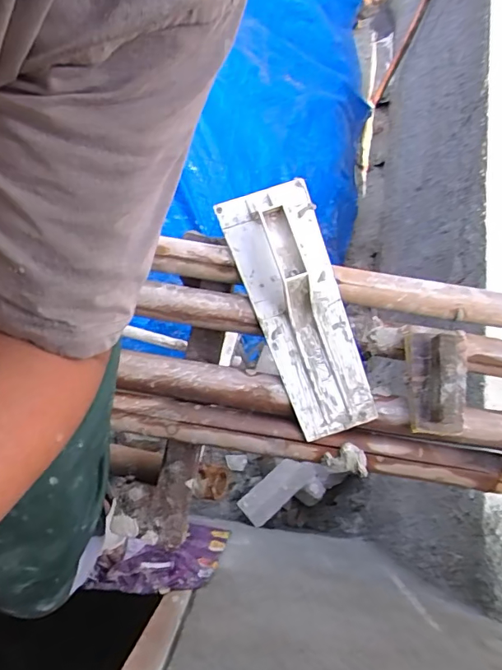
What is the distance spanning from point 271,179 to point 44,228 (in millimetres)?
2168

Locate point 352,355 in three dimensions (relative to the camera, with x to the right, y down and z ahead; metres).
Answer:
(0.114, 0.023, 0.534)

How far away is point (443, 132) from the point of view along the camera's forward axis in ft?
5.941

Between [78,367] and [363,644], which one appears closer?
[78,367]

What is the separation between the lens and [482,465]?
526mm

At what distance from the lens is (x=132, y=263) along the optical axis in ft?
0.791

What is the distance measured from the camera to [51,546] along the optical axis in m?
0.469

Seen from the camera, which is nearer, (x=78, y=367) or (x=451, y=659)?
(x=78, y=367)

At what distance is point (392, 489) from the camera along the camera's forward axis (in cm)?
171.4

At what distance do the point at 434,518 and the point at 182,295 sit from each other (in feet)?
3.803

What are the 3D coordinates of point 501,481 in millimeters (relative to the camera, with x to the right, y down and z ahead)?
(277, 162, 527)

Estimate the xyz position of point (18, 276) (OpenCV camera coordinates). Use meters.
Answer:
(-0.105, -0.026, 0.216)

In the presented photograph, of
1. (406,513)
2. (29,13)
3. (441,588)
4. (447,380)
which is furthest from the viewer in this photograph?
(406,513)

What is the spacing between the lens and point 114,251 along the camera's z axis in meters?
0.227

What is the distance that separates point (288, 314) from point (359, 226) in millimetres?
2016

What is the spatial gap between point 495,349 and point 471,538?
795 mm

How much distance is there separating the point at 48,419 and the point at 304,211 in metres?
0.417

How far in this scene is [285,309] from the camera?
0.538 metres

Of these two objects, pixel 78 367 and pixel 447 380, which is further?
pixel 447 380

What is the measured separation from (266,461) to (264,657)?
1456 millimetres

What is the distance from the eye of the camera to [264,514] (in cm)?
189.5

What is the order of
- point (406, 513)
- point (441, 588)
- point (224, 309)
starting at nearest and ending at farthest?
point (224, 309) → point (441, 588) → point (406, 513)

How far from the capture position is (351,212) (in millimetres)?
2457
